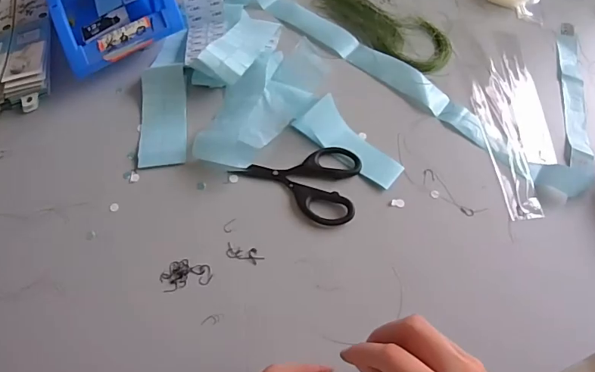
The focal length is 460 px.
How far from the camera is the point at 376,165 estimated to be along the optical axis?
1.368ft

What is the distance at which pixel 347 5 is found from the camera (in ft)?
1.718

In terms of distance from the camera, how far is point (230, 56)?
0.433 meters

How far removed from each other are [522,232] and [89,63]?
45.2cm

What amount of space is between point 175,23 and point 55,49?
157 millimetres

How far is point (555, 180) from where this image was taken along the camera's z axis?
42.7 centimetres

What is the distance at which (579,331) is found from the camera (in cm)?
34.8

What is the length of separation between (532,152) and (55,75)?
530 millimetres

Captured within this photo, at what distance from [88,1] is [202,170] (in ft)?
0.951

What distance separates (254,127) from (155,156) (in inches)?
3.74

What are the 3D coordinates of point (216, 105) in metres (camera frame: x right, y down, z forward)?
(-0.080, -0.077, 0.443)

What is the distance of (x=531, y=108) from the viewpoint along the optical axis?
472 mm

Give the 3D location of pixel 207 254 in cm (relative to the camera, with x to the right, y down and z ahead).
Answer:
(-7.5, 5.5, 37.4)

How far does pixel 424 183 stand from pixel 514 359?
17.9 centimetres

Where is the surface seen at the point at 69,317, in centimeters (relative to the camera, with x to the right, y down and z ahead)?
(-18.8, 10.3, 33.2)

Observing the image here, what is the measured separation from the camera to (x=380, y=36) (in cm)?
50.0

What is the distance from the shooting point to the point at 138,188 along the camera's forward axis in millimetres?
398

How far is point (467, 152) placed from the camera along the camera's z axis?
435 millimetres
